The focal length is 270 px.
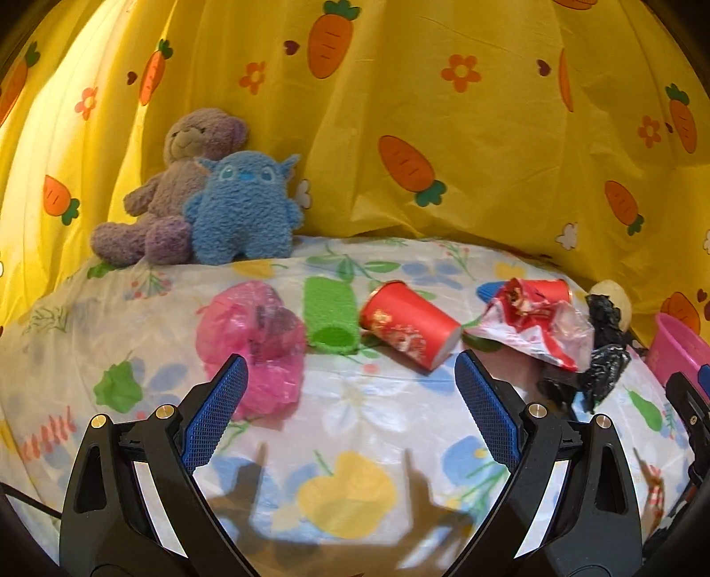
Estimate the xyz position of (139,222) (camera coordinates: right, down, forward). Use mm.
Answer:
(-420, -121, 405)

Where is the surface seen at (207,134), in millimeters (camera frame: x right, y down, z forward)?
(-289, -298, 428)

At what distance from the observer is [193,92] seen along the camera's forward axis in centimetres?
42.8

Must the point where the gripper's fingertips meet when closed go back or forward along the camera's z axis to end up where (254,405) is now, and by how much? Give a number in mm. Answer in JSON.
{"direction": "forward", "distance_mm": 24}

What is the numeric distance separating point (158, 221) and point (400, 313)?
37.0 cm

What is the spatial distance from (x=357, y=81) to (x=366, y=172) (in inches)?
6.71

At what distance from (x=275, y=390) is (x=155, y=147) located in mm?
639

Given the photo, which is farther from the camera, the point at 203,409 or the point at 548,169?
the point at 548,169

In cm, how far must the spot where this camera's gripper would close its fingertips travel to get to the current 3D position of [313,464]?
9.4

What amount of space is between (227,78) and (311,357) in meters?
0.609

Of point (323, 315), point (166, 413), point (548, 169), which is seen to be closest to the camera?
point (166, 413)

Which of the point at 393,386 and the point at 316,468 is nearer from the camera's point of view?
the point at 316,468

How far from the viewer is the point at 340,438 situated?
6.88 inches

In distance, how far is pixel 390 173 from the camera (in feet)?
1.602

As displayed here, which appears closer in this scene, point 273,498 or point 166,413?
point 166,413

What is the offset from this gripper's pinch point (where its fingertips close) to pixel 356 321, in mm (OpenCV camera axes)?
(5, 2, 128)

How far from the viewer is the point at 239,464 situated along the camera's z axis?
0.466 ft

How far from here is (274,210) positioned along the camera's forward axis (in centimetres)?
40.8

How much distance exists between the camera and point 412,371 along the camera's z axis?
0.243m

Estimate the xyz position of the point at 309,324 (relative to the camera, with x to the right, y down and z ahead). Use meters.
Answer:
(-0.040, 0.040, 0.257)

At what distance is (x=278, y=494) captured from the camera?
0.420ft

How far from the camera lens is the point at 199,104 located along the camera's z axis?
0.450m

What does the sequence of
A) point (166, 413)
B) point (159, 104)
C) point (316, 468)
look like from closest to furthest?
1. point (166, 413)
2. point (316, 468)
3. point (159, 104)

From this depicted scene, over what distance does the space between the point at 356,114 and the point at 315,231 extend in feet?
0.732

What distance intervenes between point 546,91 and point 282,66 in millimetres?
458

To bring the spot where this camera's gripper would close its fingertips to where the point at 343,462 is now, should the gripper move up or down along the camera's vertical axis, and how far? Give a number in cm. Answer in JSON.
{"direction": "down", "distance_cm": 8.8}

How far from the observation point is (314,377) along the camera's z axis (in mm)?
228
